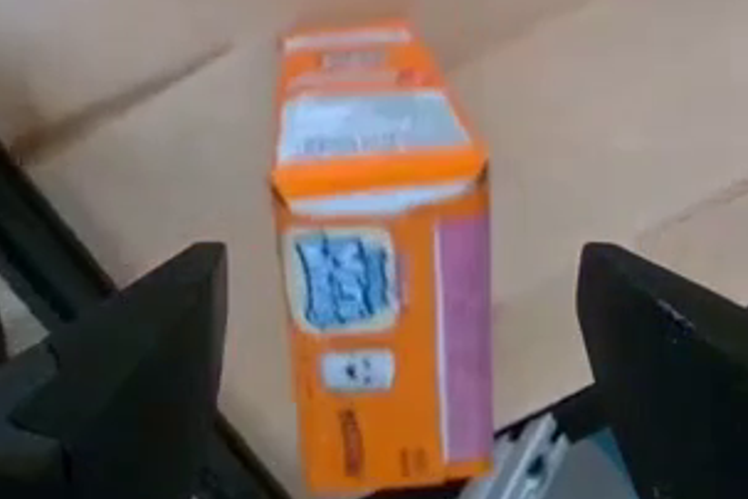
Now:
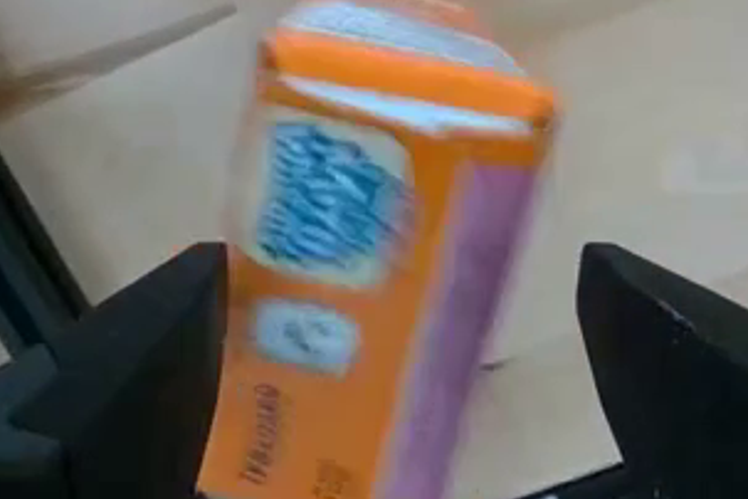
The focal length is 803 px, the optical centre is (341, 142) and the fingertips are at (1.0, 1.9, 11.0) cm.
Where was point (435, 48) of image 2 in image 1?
[391, 135]
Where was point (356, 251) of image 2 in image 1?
[376, 307]
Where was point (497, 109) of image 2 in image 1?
[447, 177]
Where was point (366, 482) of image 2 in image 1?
[436, 454]
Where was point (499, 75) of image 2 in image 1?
[444, 150]
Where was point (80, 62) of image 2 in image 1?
[101, 106]
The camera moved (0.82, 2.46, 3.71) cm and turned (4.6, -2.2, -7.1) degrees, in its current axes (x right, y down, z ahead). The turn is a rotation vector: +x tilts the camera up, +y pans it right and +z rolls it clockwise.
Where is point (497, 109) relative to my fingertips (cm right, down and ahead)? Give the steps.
In image 1: (447, 177)
Lens distortion: small
Corrected for the turn = (447, 177) rotated by (-4.6, 2.2, 7.1) degrees = (470, 257)
Parallax in y = 257 - 109 = 148 px
Pixels from centre = 257 - 142 = 115 px
Depth = (focal length * move down - pixels from centre * move ahead) / parallax = (803 * 2.46 - 115 * 3.71) / 148 = (1975.38 - 426.65) / 148 = 1548.73 / 148 = 10.5 cm
Right of the camera = (x - centre x) * depth / focal length = (497 - 341) * 10.5 / 803 = 2.0 cm
Down from the camera = (y - centre y) * depth / focal length = (109 - 142) * 10.5 / 803 = -0.4 cm
Offset = (right, down, depth) - fingertips = (2.0, -0.4, 10.5) - (1.0, 1.9, 11.0) = (1.0, -2.3, -0.5) cm
Between the fingers? no
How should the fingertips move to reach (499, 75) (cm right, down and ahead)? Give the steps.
In image 1: (444, 150)
Lens distortion: small
Corrected for the turn = (444, 150) rotated by (-4.6, 2.2, 7.1) degrees = (470, 229)
Parallax in y = 229 - 75 = 154 px
Pixels from centre = 229 - 142 = 87 px
Depth = (focal length * move down - pixels from centre * move ahead) / parallax = (803 * 2.46 - 87 * 3.71) / 154 = (1975.38 - 322.77) / 154 = 1652.61 / 154 = 10.7 cm
Right of the camera = (x - centre x) * depth / focal length = (499 - 341) * 10.7 / 803 = 2.1 cm
Down from the camera = (y - centre y) * depth / focal length = (75 - 142) * 10.7 / 803 = -0.9 cm
Offset = (right, down, depth) - fingertips = (2.1, -0.9, 10.7) - (1.0, 1.9, 11.0) = (1.1, -2.8, -0.3) cm
Between the fingers? no
